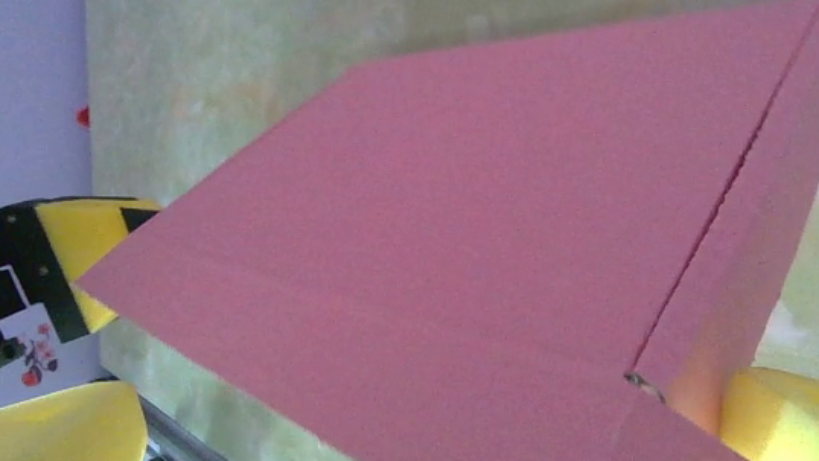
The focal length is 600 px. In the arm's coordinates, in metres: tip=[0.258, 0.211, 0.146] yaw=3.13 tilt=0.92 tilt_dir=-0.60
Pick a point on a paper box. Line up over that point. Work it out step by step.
Paper box: pixel (484, 232)
Where the gripper would land: (747, 288)
Offset right in the image ≈ -0.009 m
Offset up in the image ≈ 0.025 m
Image right, in the arm's axes = (cos(yaw), sin(yaw)) = (cos(3.13), sin(3.13)) = (-1.000, 0.012)
Image up, in the arm's axes = (-sin(yaw), cos(yaw)) = (-0.012, -1.000)
Move = offset right · image right + offset up · image up = -0.009 · (-1.000, 0.012) + 0.025 · (-0.012, -1.000) = (0.009, -0.025) m
Goal = tip + move = (0.258, 0.211) + (0.009, -0.025) = (0.267, 0.186) m
Length of the move = √(0.009² + (-0.025)²) = 0.027 m
Lined up to begin with (within 0.02 m)? 0.027 ≥ 0.02, so no
